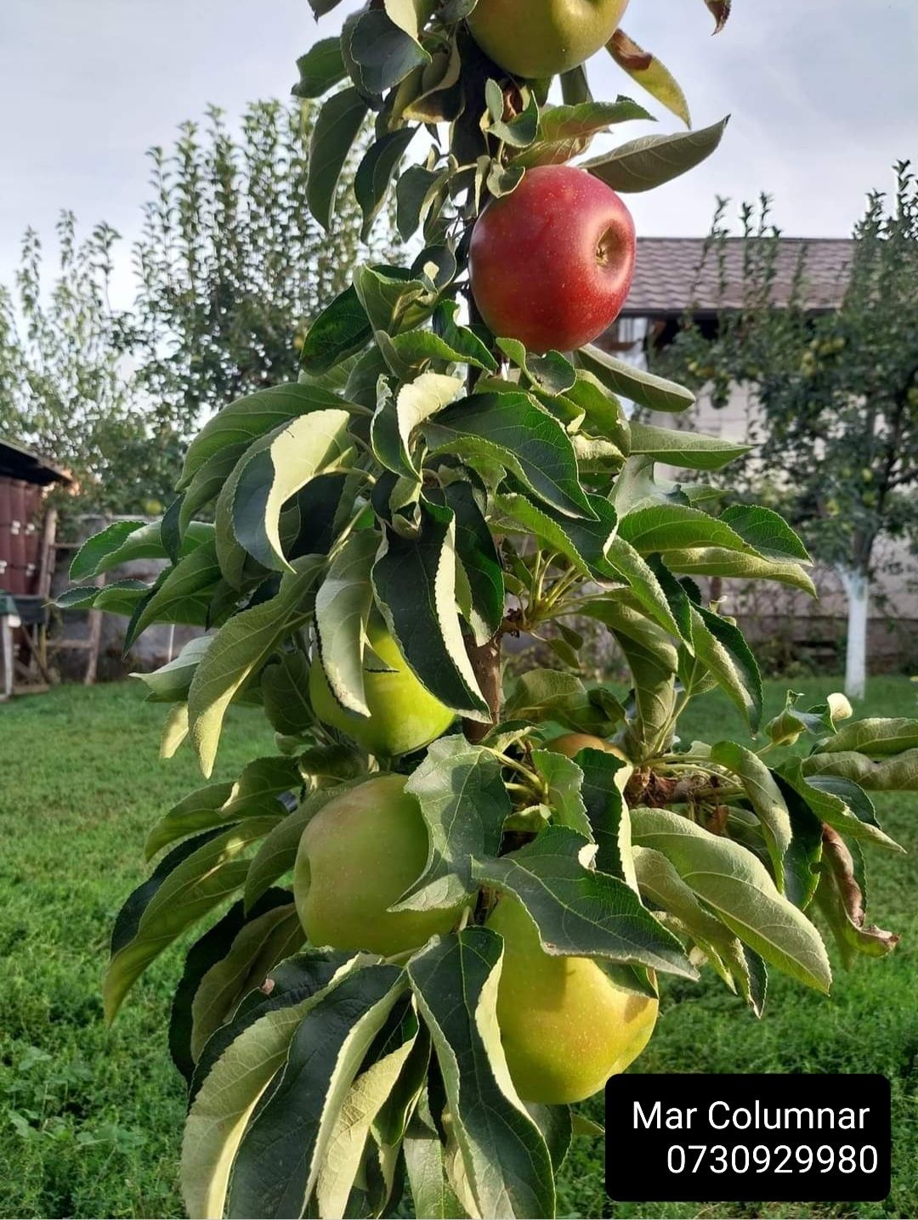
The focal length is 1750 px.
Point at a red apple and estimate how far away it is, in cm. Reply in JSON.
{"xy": [552, 260], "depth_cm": 76.2}
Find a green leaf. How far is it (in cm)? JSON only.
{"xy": [582, 904], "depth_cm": 64.0}
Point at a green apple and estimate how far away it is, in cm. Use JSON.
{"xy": [563, 1016], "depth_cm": 69.4}
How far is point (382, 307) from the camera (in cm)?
71.9
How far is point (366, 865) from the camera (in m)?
0.707
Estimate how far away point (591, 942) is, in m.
0.630
